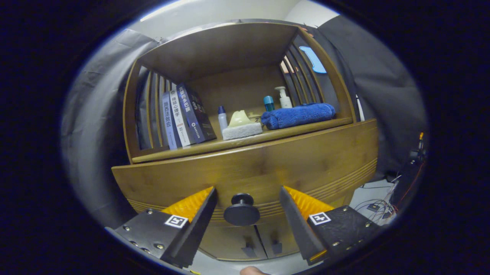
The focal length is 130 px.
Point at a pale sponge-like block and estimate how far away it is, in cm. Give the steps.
Position in the image: (247, 130)
Opposite edges: (222, 134), (261, 127)
Span in the image = sqrt((261 - 222)^2 + (134 - 127)^2) = 40 px
Physical span ≈ 6.9 cm
Depth = focal length * physical span / span in the image = 130 * 6.9 / 40 = 22.4 cm
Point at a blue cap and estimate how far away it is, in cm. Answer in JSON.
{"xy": [268, 99], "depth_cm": 45.2}
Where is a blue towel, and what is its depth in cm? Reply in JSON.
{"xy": [310, 113], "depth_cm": 25.4}
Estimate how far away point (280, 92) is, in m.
0.470
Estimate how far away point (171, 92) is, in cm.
37.9
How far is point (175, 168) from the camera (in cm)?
15.2
